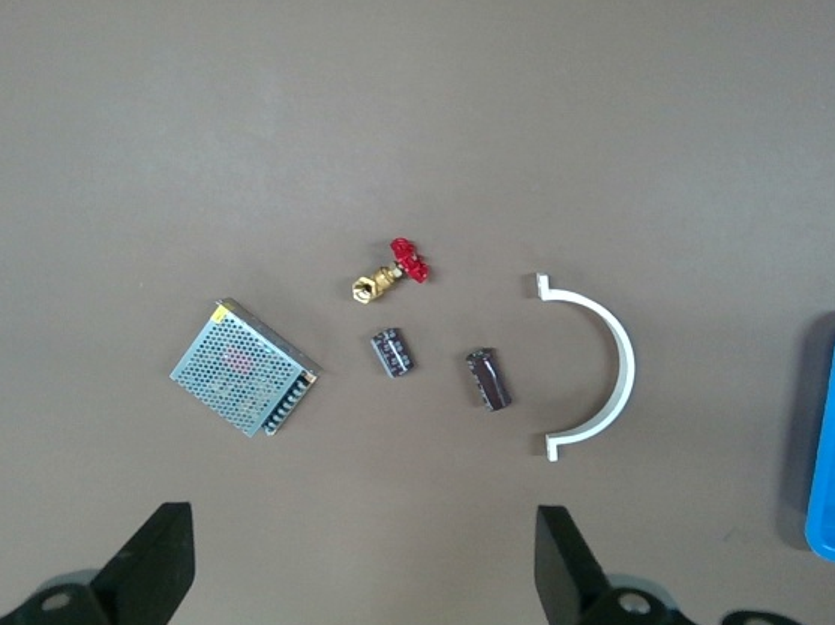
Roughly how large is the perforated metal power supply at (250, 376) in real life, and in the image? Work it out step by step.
Physical span ≈ 12.5 cm
Opposite edges: (198, 336), (292, 408)
Apparent span = √((292 - 198)² + (408 - 336)²) = 118 px
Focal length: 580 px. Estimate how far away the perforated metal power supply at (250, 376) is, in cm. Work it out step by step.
Distance = focal length · physical span / apparent span = 580 · 12.5 / 118 = 61.4 cm
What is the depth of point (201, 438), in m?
0.663
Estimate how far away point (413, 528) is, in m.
0.662
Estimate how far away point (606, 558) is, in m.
0.652
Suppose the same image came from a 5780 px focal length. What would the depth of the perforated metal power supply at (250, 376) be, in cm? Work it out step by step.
Distance = focal length · physical span / apparent span = 5780 · 12.5 / 118 = 612.3 cm
